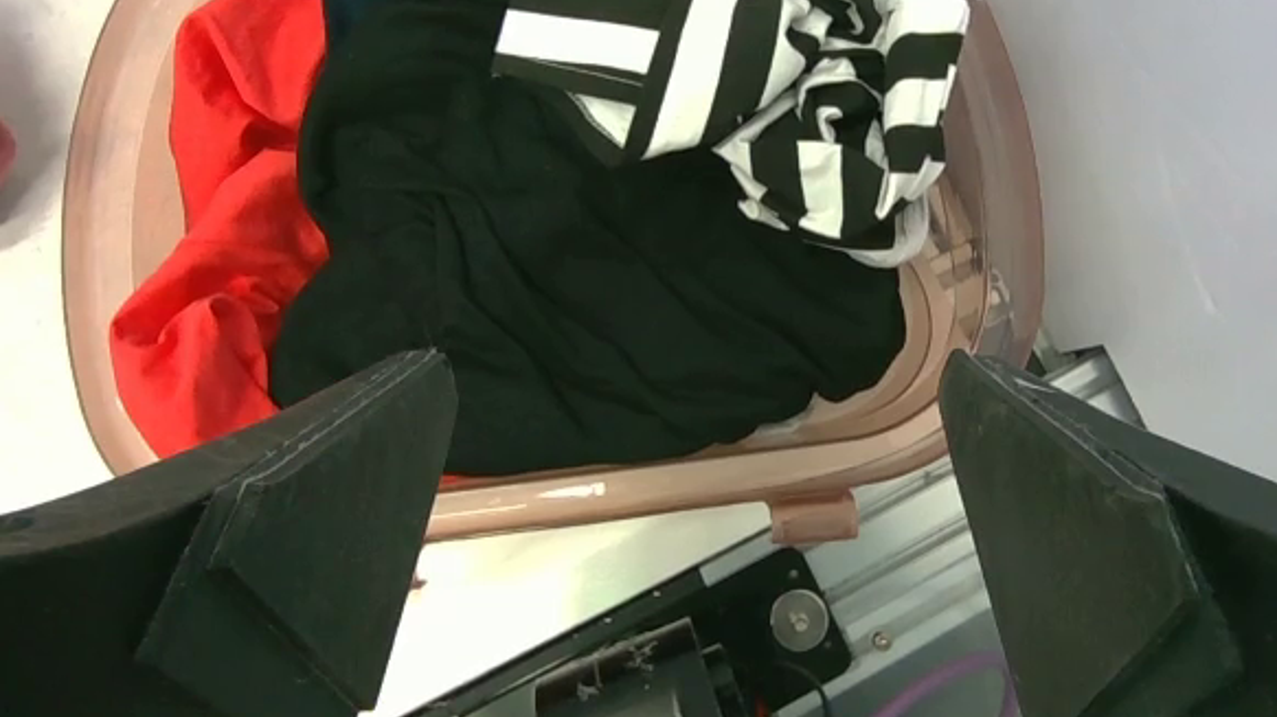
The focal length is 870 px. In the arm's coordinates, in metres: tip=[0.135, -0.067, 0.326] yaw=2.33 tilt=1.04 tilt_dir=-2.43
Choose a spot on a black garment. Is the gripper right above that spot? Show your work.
Black garment: pixel (617, 321)
Spot straight below the gripper: (648, 371)
Offset right in the picture ≈ -0.014 m
Offset up in the picture ≈ 0.023 m
Picture right, in the arm's axes = (cos(yaw), sin(yaw)) = (cos(2.33), sin(2.33)) = (-0.688, 0.725)
Picture up, in the arm's axes = (-sin(yaw), cos(yaw)) = (-0.725, -0.688)
Move = offset right * picture right + offset up * picture up = -0.014 * (-0.688, 0.725) + 0.023 * (-0.725, -0.688) = (-0.007, -0.026) m
New position = tip + move = (0.135, -0.067) + (-0.007, -0.026) = (0.128, -0.093) m
Distance to move = sqrt((-0.007)^2 + (-0.026)^2) = 0.027 m
Lined up (within 0.02 m)? 0.027 >= 0.02, so no
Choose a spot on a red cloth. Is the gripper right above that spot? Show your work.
Red cloth: pixel (191, 336)
Spot straight below the gripper: (648, 371)
Offset right in the picture ≈ -0.191 m
Offset up in the picture ≈ 0.013 m
Picture right, in the arm's axes = (cos(yaw), sin(yaw)) = (cos(2.33), sin(2.33)) = (-0.688, 0.725)
Picture up, in the arm's axes = (-sin(yaw), cos(yaw)) = (-0.725, -0.688)
Move = offset right * picture right + offset up * picture up = -0.191 * (-0.688, 0.725) + 0.013 * (-0.725, -0.688) = (0.122, -0.147) m
New position = tip + move = (0.135, -0.067) + (0.122, -0.147) = (0.257, -0.214) m
Distance to move = sqrt(0.122^2 + (-0.147)^2) = 0.191 m
Lined up (within 0.02 m)? 0.191 >= 0.02, so no
